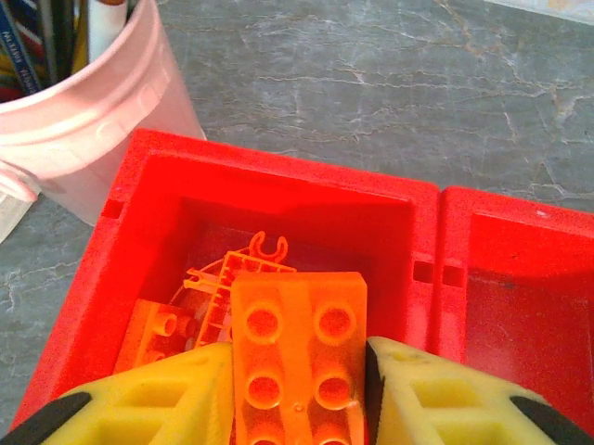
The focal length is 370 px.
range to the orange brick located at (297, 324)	3.3 in
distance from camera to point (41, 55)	5.9 in
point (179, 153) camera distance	5.4 in
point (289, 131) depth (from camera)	9.2 in
